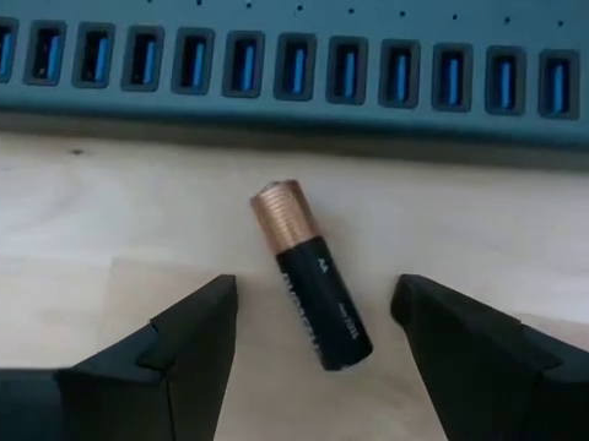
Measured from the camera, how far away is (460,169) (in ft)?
0.330

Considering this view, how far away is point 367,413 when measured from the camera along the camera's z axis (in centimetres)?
9.6

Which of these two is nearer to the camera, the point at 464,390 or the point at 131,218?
the point at 464,390

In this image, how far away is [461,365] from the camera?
0.241ft

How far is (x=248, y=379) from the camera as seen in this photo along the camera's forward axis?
0.318 feet

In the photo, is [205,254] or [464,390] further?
[205,254]

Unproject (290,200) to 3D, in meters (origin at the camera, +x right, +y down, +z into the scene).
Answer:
(-0.001, -0.005, 0.096)

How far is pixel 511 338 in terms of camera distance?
2.67 inches

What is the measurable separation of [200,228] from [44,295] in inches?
1.71

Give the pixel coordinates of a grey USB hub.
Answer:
(276,74)

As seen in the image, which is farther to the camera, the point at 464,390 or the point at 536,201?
the point at 536,201

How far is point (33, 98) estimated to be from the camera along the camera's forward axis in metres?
0.092

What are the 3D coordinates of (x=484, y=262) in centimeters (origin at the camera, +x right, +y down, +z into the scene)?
(4.6, 1.0, 9.9)

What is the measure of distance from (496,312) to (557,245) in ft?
0.119

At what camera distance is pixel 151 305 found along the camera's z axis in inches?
3.86

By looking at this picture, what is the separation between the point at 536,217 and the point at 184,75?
92 millimetres

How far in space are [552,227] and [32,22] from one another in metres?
0.137

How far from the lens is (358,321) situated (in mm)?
96
